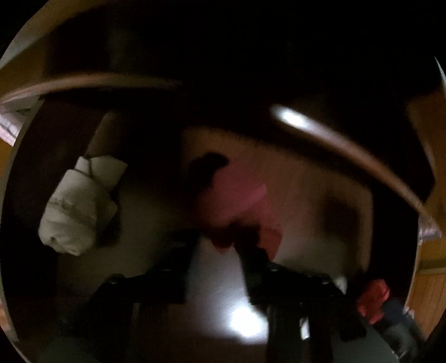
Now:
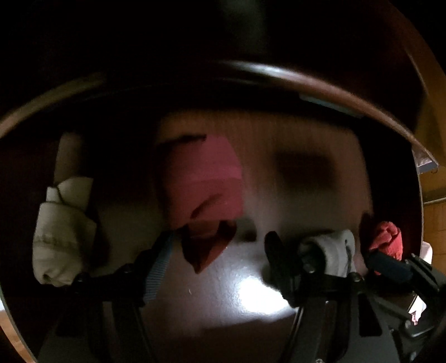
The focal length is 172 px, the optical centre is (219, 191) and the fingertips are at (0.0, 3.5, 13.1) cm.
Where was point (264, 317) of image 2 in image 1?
[241, 338]
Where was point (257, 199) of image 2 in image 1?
[280, 226]
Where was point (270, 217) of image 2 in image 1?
[287, 245]
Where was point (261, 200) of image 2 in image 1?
[283, 228]
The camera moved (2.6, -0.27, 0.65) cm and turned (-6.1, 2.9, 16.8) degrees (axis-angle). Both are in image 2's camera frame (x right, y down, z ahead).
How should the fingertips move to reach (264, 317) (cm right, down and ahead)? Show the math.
Match in image 1: (241, 338)
Lens distortion: too large to triangulate
Depth ≈ 15.2 cm
Right of the camera ≈ 5.2 cm
Down from the camera ≈ 14.3 cm
Offset = (right, down, depth) - fingertips = (5.2, 14.3, 15.2) - (0.0, 3.5, 13.1) = (5.2, 10.8, 2.1) cm
Between the fingers? no
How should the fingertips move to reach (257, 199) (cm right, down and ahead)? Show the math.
Match in image 1: (280, 226)
Lens distortion: too large to triangulate
Depth ≈ 15.9 cm
Right of the camera = (x - centre x) × depth / focal length = (257 - 219) × 15.9 / 172 = 3.5 cm
Down from the camera = (y - centre y) × depth / focal length = (199 - 191) × 15.9 / 172 = 0.7 cm
Offset = (right, down, depth) - fingertips = (3.5, 0.7, 15.9) - (0.0, 3.5, 13.1) = (3.5, -2.8, 2.8) cm
Between the fingers? no
